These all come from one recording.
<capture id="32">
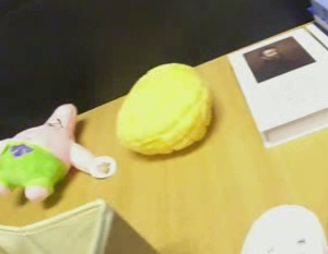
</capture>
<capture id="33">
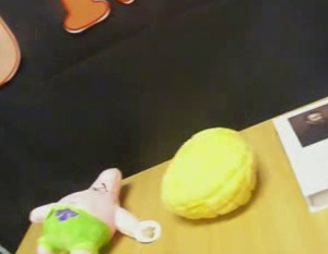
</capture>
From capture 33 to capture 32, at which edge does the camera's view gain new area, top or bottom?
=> bottom
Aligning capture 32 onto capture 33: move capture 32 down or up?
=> down
